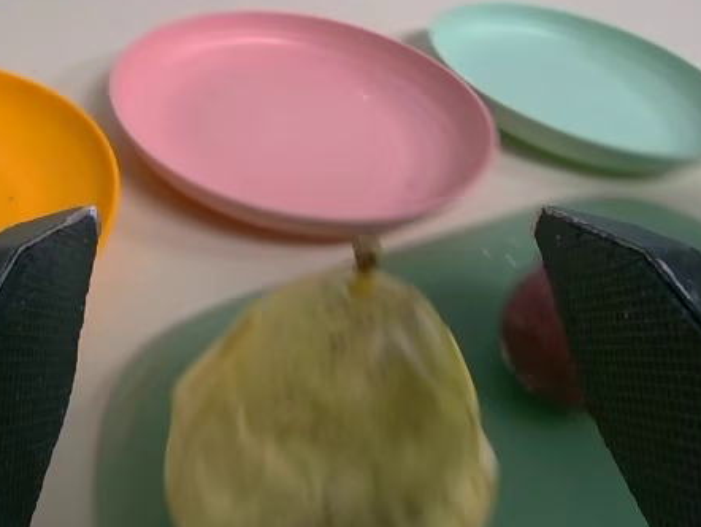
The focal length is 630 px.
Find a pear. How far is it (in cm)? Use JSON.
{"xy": [329, 418], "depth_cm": 11.3}
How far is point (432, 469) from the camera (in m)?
0.11
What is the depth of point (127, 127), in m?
0.27
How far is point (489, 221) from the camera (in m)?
0.28
